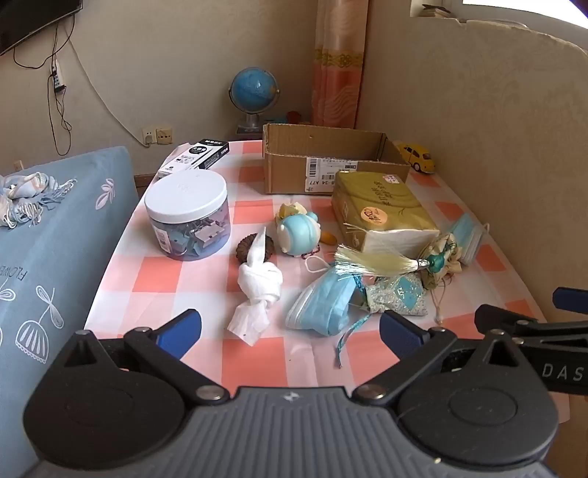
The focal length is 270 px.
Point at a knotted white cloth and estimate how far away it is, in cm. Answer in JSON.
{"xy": [257, 290], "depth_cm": 24.6}
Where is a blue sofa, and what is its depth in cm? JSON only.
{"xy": [55, 238], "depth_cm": 47.5}
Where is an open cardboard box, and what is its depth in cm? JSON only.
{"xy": [330, 161], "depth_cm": 37.4}
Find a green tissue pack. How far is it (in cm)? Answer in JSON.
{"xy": [386, 209], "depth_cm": 29.5}
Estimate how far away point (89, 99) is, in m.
0.996
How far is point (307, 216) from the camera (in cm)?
30.6
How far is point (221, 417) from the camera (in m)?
0.051
